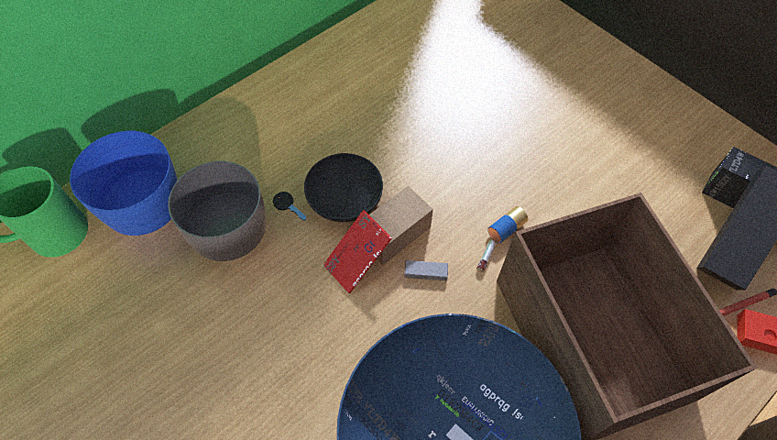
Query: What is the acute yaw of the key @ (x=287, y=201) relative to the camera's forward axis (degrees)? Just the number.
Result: 65
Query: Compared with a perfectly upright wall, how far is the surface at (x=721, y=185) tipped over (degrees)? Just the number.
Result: 0
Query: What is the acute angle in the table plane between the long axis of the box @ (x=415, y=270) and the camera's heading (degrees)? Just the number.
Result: 86
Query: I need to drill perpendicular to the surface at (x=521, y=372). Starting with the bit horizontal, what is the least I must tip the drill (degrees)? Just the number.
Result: 38
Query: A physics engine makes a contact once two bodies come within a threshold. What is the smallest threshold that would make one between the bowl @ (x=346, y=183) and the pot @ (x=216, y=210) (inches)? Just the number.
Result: 2.2
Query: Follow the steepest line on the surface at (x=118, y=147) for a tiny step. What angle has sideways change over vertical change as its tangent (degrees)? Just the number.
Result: 5
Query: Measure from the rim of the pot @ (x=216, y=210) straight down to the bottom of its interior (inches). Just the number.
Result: 2.6
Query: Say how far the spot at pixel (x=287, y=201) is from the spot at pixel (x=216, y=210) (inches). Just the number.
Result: 3.8
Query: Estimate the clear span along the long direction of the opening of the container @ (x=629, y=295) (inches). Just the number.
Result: 8.1
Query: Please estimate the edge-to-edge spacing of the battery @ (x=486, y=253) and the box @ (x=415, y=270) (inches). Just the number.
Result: 1.5
